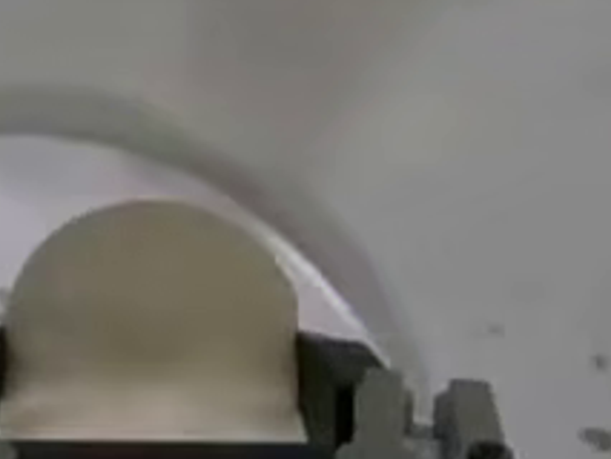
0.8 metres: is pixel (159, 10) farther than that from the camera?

nope

